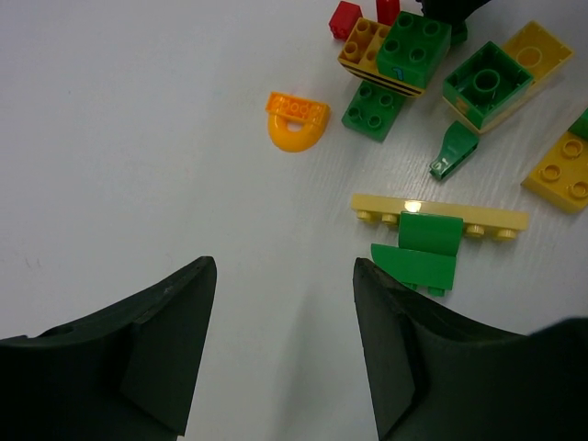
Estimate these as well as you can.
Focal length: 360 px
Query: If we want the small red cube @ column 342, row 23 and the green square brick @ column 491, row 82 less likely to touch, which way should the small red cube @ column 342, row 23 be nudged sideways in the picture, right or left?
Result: left
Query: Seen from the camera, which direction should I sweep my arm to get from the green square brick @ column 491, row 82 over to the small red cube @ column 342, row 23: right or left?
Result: left
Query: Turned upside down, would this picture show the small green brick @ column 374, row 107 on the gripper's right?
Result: no
